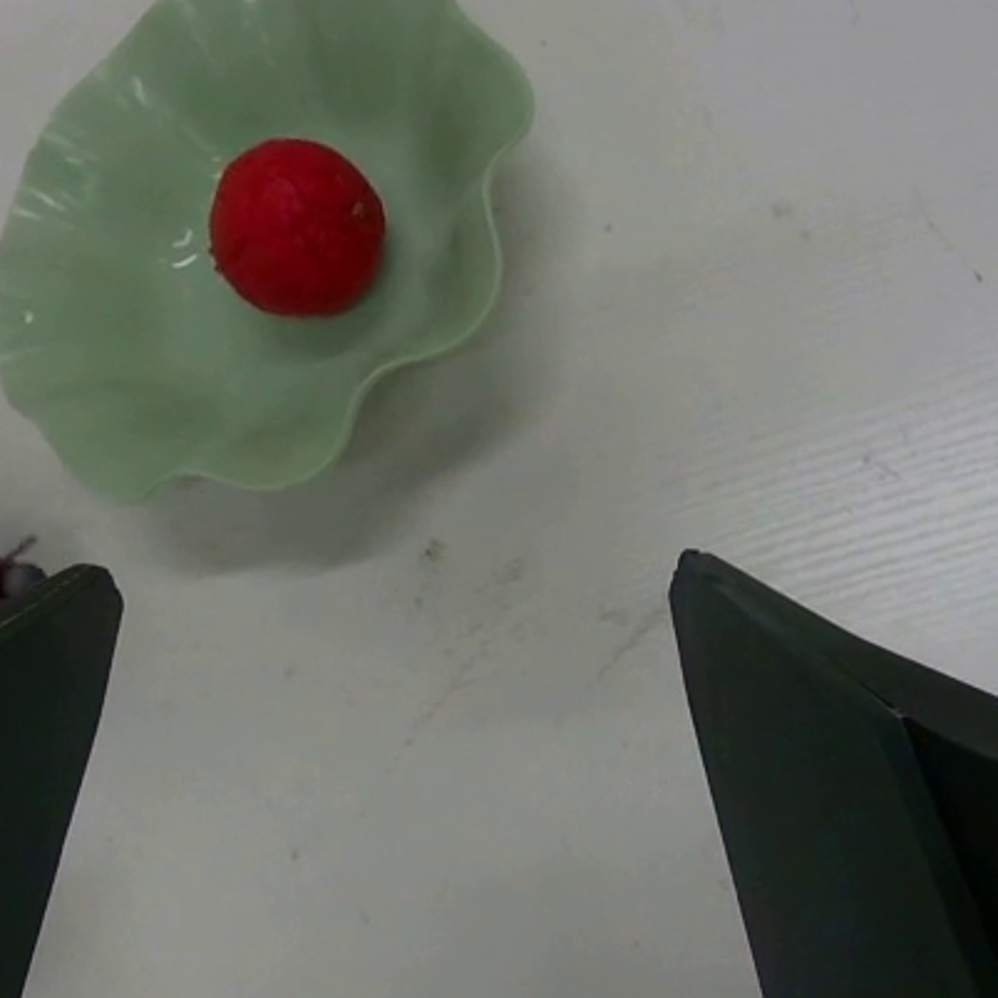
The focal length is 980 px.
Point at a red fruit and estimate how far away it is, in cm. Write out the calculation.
Pixel: (296, 214)
Edge pixels: (209, 227), (383, 227)
Span in pixels = 383 - 209 = 174 px
True span: about 6.5 cm
Distance from the camera = focal length * true span / span in pixels = 980 * 6.5 / 174 = 36.6 cm
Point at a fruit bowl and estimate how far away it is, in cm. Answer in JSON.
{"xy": [147, 373], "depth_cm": 40.8}
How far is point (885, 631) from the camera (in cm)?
28.8
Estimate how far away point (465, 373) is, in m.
0.37
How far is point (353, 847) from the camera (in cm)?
33.3
